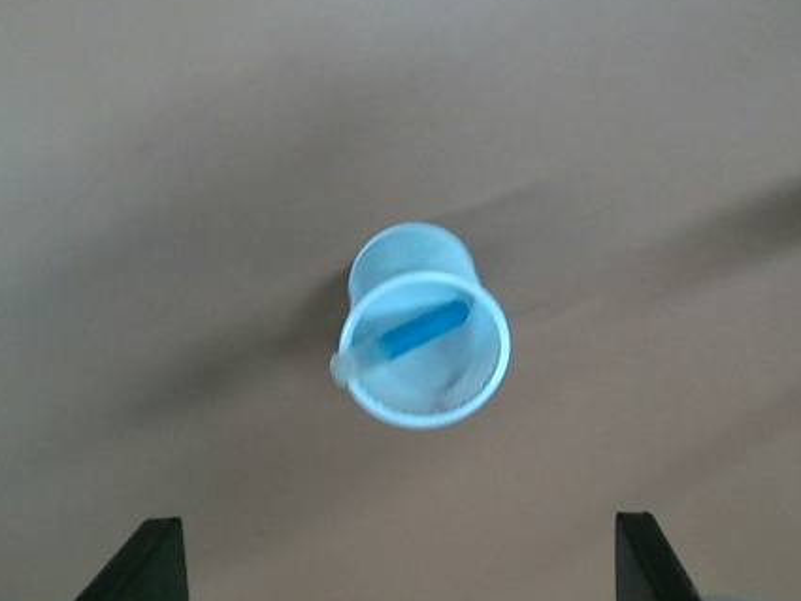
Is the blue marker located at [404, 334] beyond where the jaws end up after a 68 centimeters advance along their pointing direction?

no

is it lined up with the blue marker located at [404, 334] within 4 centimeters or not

yes

